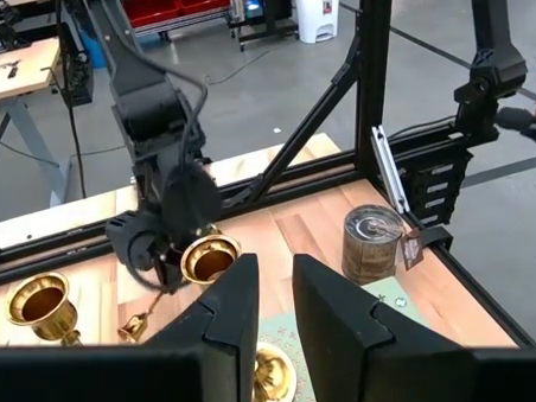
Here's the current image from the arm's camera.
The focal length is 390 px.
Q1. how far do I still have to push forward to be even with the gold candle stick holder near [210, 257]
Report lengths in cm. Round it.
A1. About 10 cm

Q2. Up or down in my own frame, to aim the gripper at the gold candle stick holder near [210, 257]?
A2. Down

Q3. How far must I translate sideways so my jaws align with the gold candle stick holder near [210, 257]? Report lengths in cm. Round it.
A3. Left: 3 cm

